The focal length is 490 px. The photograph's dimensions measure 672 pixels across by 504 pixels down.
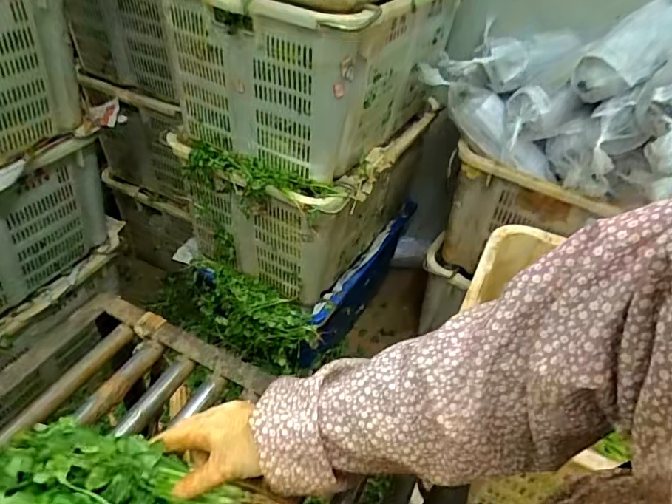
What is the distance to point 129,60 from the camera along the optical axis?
1.25m

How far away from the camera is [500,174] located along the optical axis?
1.10 metres

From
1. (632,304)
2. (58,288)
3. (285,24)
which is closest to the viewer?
(632,304)

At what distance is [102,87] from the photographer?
1.27 metres

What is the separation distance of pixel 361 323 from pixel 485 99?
2.932 ft

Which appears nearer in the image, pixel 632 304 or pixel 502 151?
pixel 632 304

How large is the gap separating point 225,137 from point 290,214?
8.66 inches

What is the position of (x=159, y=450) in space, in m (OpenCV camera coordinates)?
(-0.164, 0.184, 0.448)

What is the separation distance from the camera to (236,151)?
1.05 metres

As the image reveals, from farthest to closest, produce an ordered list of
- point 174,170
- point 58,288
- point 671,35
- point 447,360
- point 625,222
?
point 174,170, point 58,288, point 671,35, point 447,360, point 625,222

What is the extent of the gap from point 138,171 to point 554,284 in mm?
1413

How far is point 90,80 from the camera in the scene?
1262 millimetres

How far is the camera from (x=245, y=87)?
3.042 feet

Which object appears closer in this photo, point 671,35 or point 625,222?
point 625,222

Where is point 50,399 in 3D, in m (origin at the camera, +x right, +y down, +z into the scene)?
(-0.315, 0.163, 0.527)

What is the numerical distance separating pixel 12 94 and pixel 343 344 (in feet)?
3.73

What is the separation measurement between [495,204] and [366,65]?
491 mm

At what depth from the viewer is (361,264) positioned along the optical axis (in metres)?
1.38

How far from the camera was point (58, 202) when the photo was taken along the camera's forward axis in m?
1.13

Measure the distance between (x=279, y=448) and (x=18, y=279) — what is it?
3.333 ft

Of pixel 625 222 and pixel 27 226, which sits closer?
pixel 625 222

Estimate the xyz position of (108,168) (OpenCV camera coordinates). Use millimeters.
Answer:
(-738, -270, 1547)

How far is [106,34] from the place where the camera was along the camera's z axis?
122.1 cm
